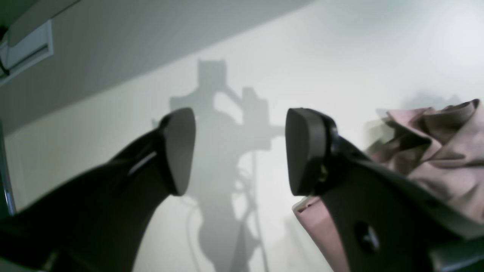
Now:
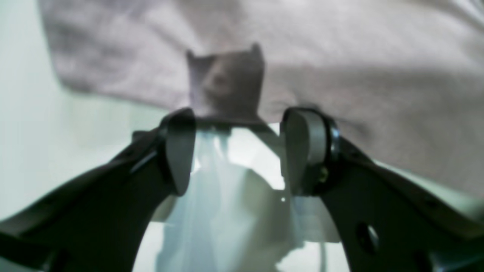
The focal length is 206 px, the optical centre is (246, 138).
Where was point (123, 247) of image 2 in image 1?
on the gripper
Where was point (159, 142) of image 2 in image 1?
on the gripper
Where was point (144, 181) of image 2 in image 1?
on the gripper
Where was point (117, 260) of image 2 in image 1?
on the gripper
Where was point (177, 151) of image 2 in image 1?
on the gripper
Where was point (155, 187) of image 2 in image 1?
on the gripper
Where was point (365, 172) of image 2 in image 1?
on the gripper
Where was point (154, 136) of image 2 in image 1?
on the gripper
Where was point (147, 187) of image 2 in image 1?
on the gripper
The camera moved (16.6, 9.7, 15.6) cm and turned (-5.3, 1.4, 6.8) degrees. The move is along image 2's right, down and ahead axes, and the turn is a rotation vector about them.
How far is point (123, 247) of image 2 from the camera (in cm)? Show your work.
Same point in image 1: it moves with the camera, so can't triangulate
Estimated depth ≈ 6.7 cm
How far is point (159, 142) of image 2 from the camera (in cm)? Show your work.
Same point in image 1: it moves with the camera, so can't triangulate
Estimated depth ≈ 8.1 cm
